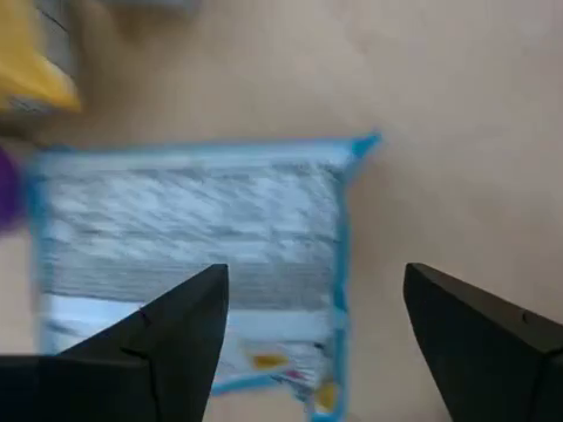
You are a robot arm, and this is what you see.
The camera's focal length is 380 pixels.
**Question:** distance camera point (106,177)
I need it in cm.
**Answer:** 17.6 centimetres

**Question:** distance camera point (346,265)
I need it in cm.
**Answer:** 16.2 centimetres

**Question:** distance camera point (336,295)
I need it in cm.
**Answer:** 16.5 centimetres

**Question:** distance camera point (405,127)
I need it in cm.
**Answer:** 14.8 centimetres

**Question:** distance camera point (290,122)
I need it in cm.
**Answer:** 15.7 centimetres

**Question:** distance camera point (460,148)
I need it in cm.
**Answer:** 14.6 centimetres

